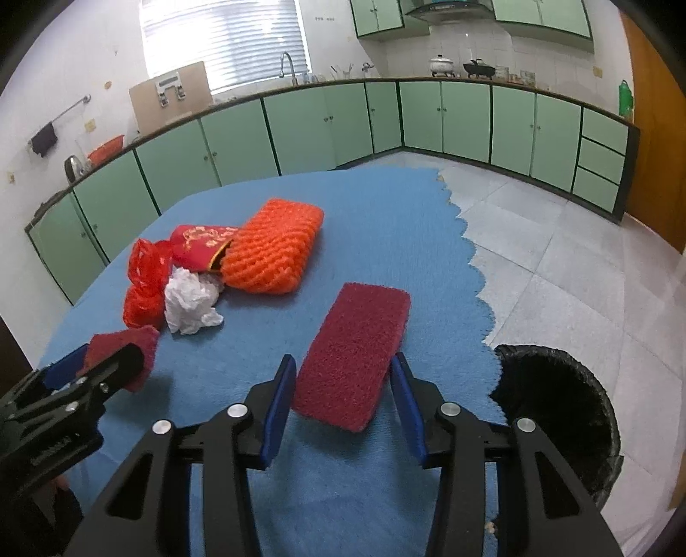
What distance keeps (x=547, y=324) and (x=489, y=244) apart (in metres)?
0.486

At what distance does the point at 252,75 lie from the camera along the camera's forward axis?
1646 millimetres

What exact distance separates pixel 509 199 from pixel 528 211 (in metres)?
0.179

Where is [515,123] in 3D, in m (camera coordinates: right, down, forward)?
(1.278, -1.181, 1.409)

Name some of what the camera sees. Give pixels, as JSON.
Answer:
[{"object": "black bin", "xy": [562, 402]}, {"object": "orange foam net", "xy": [274, 252]}]

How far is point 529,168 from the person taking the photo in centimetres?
153.0

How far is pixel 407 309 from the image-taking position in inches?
5.47

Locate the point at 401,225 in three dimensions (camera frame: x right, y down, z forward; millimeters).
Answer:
(58, -54, 257)

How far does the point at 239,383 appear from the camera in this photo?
5.91 inches

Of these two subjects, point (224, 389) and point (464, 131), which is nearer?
point (224, 389)

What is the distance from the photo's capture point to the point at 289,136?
1.664m

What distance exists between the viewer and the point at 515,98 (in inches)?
50.28

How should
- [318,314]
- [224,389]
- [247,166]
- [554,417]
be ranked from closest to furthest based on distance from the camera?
[224,389], [318,314], [554,417], [247,166]

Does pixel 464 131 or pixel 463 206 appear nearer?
pixel 463 206

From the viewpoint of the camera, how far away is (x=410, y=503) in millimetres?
85

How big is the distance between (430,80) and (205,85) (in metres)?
1.802

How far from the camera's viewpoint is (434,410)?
76 mm

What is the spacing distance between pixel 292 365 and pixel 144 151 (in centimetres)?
168.5
